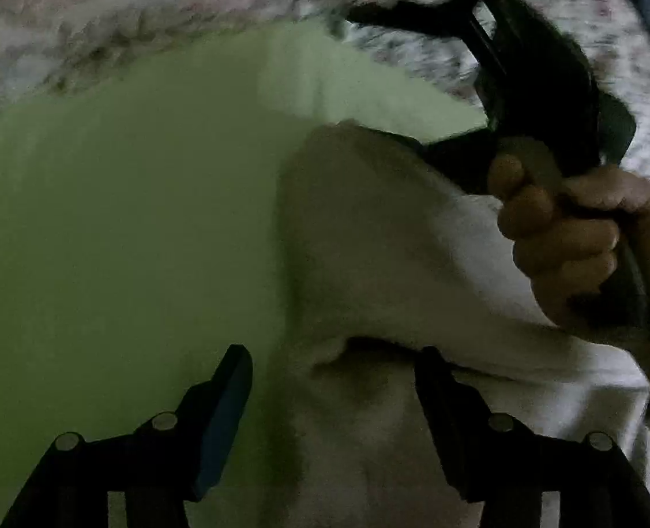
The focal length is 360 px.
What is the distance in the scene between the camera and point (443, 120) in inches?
15.22

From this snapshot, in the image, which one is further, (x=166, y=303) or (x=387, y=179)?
(x=387, y=179)

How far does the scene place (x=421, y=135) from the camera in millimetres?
346

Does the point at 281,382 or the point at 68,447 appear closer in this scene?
the point at 68,447

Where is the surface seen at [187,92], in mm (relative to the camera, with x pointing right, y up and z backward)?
(-113, 139, -252)

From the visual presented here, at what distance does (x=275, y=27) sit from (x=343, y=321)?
37.8cm

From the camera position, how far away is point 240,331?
16.0 cm

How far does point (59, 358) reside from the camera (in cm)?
11.6

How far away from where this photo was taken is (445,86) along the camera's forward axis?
0.462 m

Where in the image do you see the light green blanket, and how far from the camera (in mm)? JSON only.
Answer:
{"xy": [81, 231], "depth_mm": 154}

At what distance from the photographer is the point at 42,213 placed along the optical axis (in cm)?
14.8

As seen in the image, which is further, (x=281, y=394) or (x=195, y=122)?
(x=195, y=122)

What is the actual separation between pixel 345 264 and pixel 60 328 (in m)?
0.145

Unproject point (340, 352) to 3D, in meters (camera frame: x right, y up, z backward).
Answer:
(0.007, -0.041, -0.162)

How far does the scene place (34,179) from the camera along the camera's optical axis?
157 millimetres

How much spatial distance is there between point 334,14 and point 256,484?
50.4 centimetres

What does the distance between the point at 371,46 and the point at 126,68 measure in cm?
32.8

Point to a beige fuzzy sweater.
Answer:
(387, 243)

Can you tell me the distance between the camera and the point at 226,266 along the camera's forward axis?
178 millimetres
